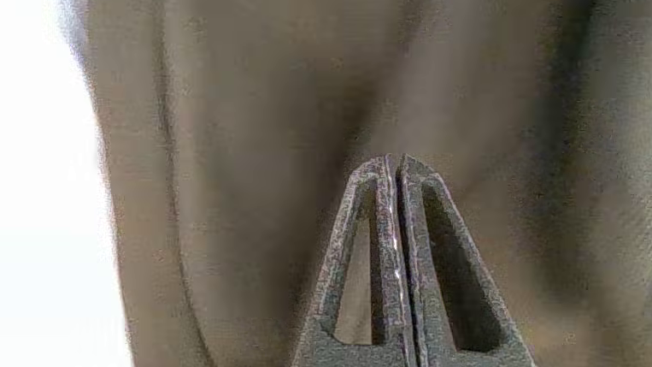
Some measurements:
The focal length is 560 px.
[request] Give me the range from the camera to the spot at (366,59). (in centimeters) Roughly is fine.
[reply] around 16cm
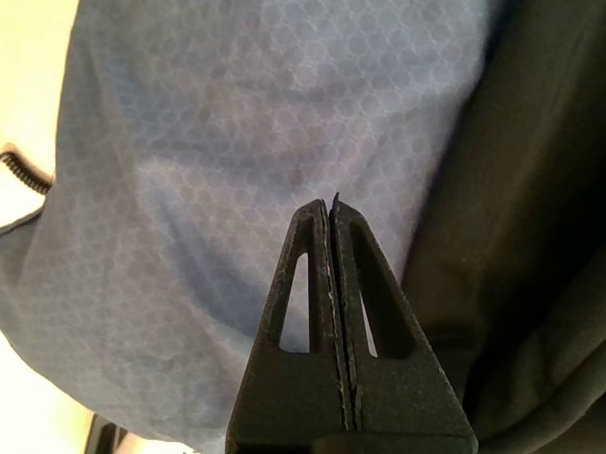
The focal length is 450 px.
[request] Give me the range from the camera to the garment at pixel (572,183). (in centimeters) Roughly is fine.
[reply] around 19cm
